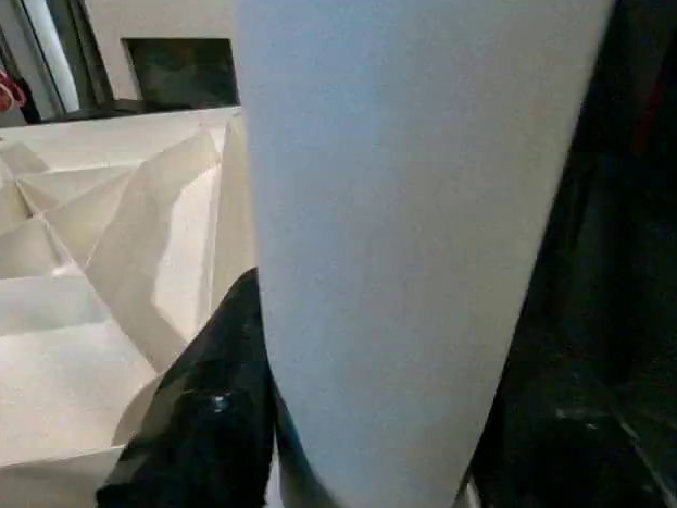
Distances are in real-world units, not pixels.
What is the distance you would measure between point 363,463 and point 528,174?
0.051m

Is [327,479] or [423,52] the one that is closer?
[423,52]

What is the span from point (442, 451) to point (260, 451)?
30mm

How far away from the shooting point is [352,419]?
6.5 centimetres

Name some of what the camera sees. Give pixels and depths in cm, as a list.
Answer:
- tube (423, 213): 4.9 cm

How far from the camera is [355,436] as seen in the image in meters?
0.066

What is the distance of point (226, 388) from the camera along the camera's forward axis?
6.3 centimetres

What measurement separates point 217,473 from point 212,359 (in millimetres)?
17

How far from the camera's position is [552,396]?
2.46 inches

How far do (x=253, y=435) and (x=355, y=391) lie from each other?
18mm

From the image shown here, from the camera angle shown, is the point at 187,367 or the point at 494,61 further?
the point at 187,367

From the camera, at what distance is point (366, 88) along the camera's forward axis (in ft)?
0.143

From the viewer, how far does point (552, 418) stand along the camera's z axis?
0.060m

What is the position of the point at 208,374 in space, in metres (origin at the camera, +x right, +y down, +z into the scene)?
(-0.020, 0.018, 0.064)

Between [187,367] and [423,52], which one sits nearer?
[423,52]

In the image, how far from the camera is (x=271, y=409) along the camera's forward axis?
2.86 inches

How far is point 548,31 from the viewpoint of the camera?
0.041 metres

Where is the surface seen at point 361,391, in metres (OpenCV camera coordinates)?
(0.003, 0.020, 0.062)
